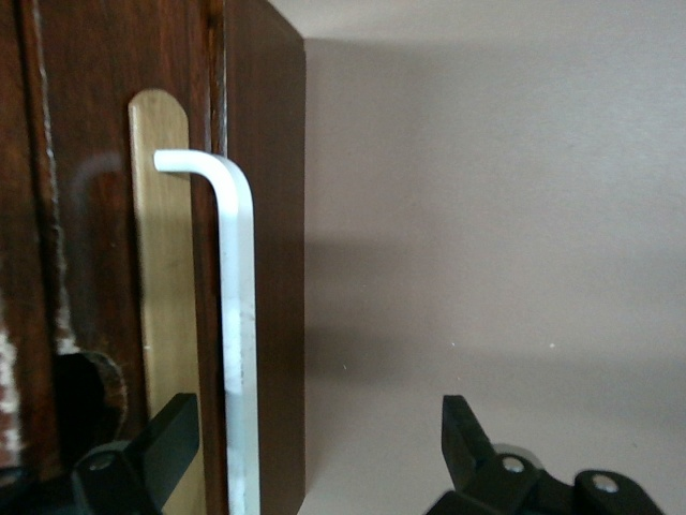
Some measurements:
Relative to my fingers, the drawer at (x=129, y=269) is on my left.
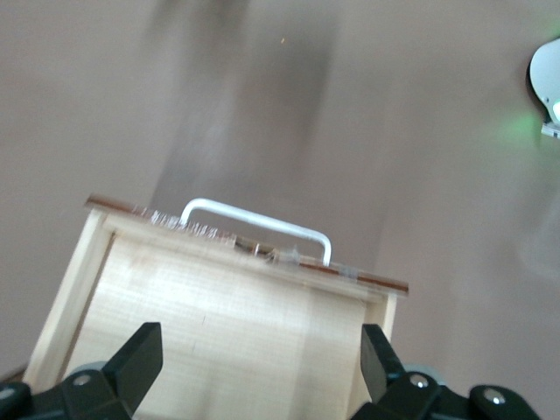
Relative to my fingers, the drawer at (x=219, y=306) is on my left.
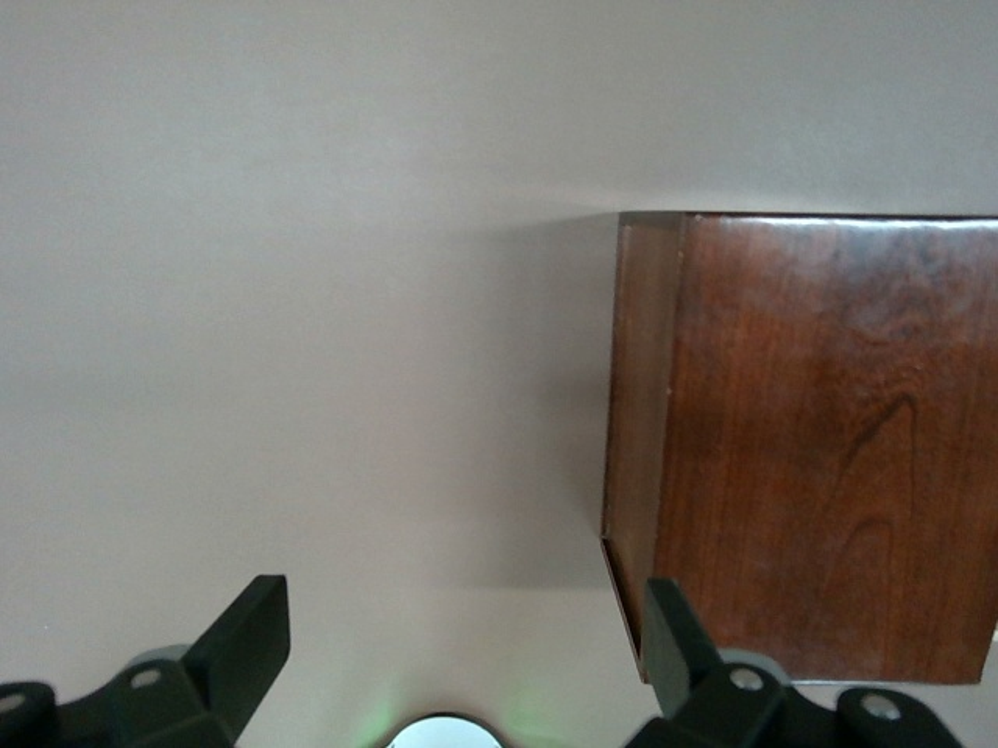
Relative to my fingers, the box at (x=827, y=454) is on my right.
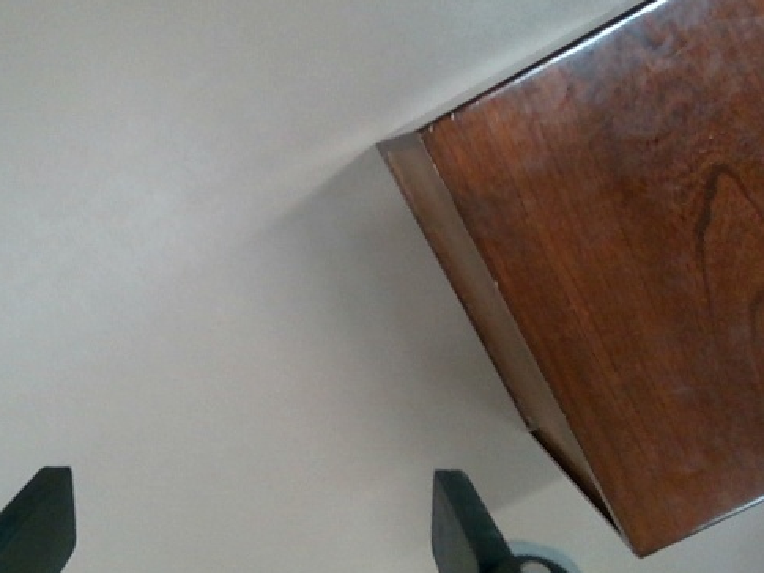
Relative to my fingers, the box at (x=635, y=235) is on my right.
